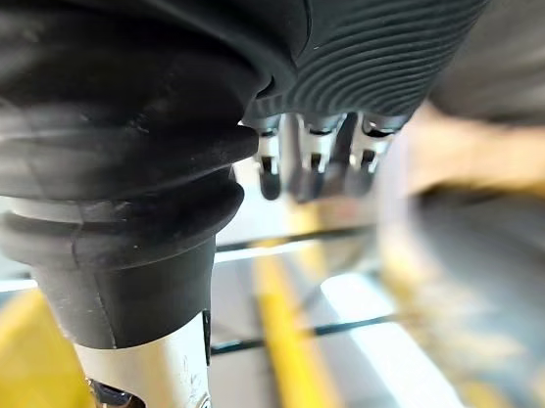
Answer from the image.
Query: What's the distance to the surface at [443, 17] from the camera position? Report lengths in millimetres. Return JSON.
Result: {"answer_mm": 70}
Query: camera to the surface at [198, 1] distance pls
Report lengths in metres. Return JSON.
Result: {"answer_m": 0.050}
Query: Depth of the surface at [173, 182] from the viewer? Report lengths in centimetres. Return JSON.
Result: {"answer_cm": 6.2}
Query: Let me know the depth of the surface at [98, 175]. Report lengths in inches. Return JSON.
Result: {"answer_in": 2.2}
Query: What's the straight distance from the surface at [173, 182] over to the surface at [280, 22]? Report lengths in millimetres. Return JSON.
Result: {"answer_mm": 39}
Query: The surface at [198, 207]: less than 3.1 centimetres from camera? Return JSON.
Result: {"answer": false}
